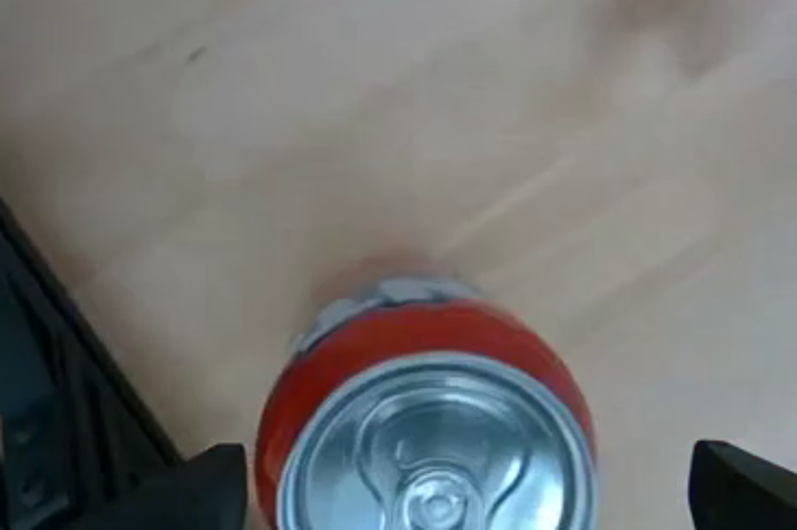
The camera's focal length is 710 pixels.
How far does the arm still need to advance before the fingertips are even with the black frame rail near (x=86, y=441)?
For the fingertips to be even with the black frame rail near (x=86, y=441), the arm must advance 3.1 in.
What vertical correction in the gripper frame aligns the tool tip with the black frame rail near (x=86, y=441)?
The up/down offset of the black frame rail near (x=86, y=441) from the tool axis, in the gripper's own frame, is 1.4 in down.
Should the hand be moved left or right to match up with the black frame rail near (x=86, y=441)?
From the hand's current position, the black frame rail near (x=86, y=441) is to the left.
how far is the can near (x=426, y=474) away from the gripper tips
The distance separating the can near (x=426, y=474) from the fingertips is 0.4 in.
